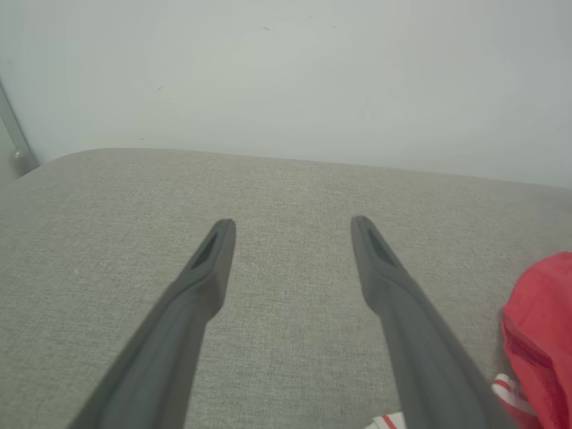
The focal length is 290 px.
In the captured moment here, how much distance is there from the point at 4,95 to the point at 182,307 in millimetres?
842

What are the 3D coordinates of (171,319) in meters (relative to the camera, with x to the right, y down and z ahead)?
(-0.026, 0.024, 0.067)

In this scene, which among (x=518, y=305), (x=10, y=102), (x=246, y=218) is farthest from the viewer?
(x=10, y=102)

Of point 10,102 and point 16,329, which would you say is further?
point 10,102

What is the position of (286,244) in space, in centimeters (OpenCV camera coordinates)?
(0.1, 2.8, 27.2)

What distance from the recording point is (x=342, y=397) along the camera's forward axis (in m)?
0.174

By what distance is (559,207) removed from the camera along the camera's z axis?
353 millimetres

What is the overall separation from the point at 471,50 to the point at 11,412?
0.696 m

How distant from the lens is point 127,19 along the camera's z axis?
20.11 inches

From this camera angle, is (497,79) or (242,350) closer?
(242,350)

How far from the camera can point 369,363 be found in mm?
188

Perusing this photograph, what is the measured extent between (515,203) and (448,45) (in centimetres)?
30.5

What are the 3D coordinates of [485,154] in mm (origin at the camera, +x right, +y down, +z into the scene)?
(421, -126, 574)

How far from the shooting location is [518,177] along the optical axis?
1.956 feet

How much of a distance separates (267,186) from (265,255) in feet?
0.402

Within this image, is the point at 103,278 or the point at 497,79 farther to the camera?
the point at 497,79

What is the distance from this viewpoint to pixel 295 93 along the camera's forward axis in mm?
551

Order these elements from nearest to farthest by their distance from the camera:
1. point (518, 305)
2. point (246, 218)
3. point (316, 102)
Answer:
point (518, 305) < point (246, 218) < point (316, 102)

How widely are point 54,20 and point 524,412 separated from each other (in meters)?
0.827

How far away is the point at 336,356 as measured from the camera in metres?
0.192

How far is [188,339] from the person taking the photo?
0.068 meters

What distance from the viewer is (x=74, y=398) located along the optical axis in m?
0.173

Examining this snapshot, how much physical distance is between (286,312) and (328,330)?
32mm
